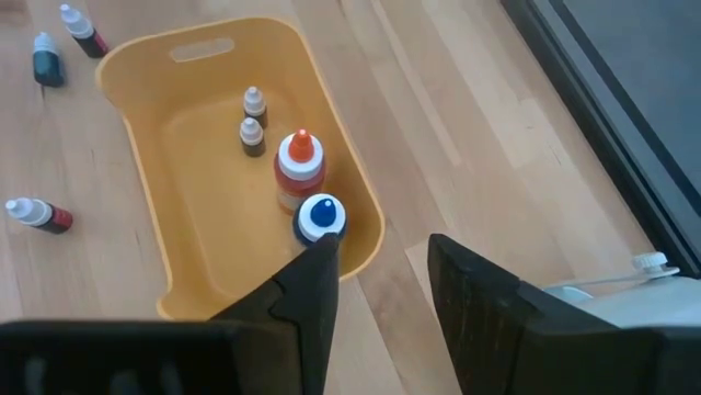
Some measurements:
1. What depth does the camera see point (682,47) at? (Unit: centimetres) Reply in plain English.
The camera sees point (682,47) at a depth of 149.0 cm.
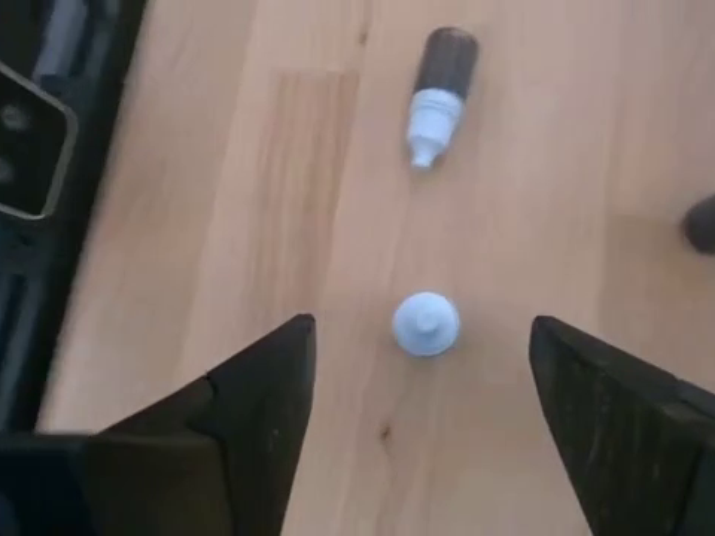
2. What depth does the camera see point (285,191) at? (Unit: centimetres) Reply in plain English.
The camera sees point (285,191) at a depth of 18.1 cm.
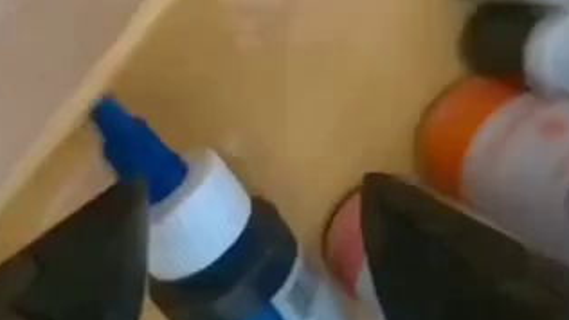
3. What depth does the camera see point (110,288) at? (Unit: centimetres) Reply in plain English.
The camera sees point (110,288) at a depth of 8.2 cm.
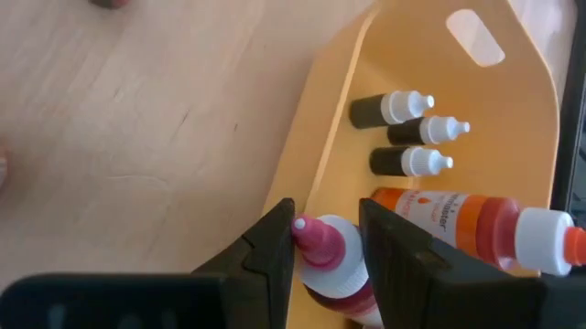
4. What depth does the camera see point (360,249) at? (Unit: centimetres) Reply in plain English.
The camera sees point (360,249) at a depth of 9.6 cm.
